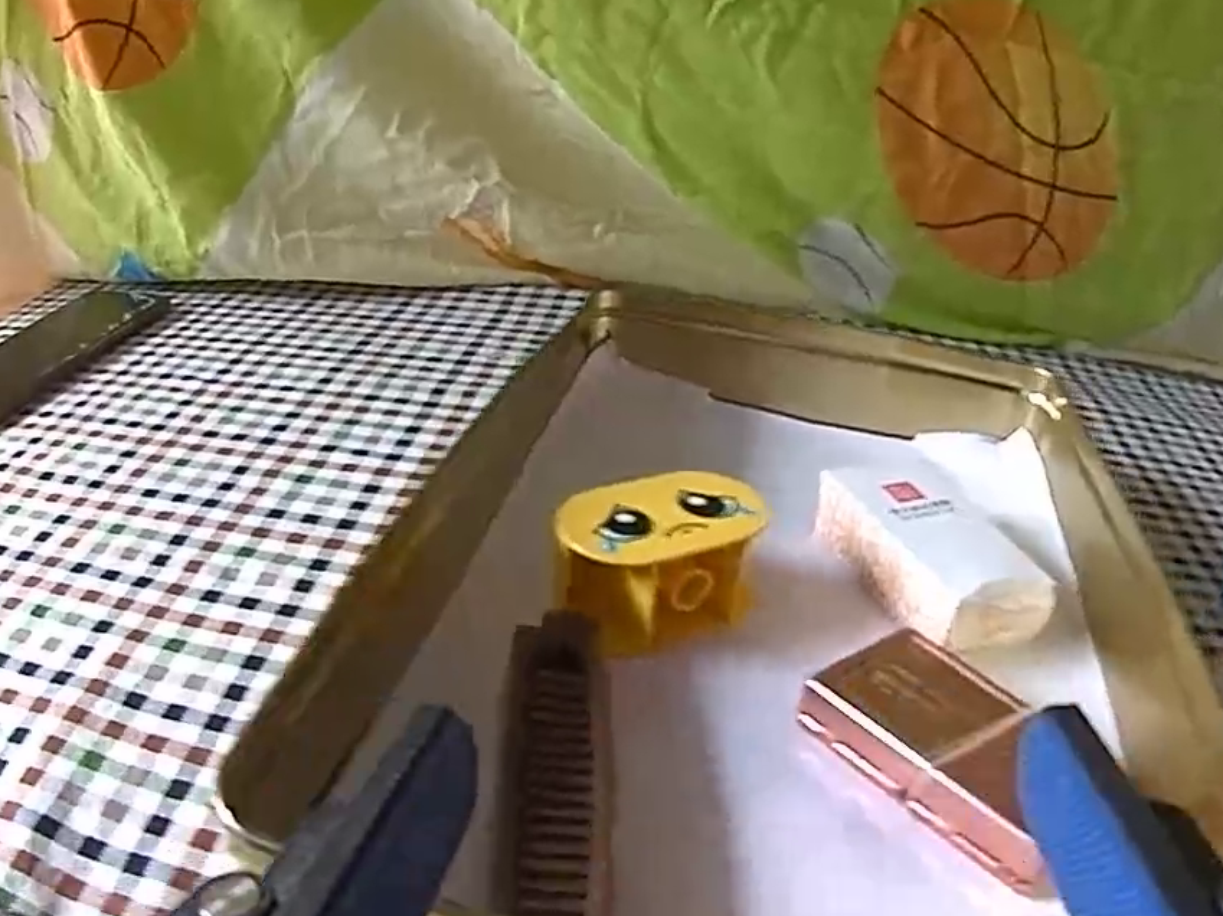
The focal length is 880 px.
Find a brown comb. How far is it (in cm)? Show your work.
Position in the image: (558, 772)
Endpoints: (504, 774), (610, 773)
Size in the image = √((610 − 504)² + (774 − 773)²) = 106 px
True size ≈ 2.2 cm
Distance = focal length × true size ÷ size in the image = 880 × 2.2 ÷ 106 = 18.3 cm
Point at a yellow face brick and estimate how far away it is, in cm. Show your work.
Position in the image: (654, 548)
Endpoints: (554, 581), (752, 544)
Size in the image = √((752 − 554)² + (581 − 544)²) = 201 px
True size ≈ 5.5 cm
Distance = focal length × true size ÷ size in the image = 880 × 5.5 ÷ 201 = 24.1 cm
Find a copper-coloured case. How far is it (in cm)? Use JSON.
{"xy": [937, 743], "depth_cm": 19.5}
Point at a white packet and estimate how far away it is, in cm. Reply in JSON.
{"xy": [937, 556], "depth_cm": 25.4}
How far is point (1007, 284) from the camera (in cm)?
49.0
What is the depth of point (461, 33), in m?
0.402
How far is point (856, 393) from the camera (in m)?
0.369
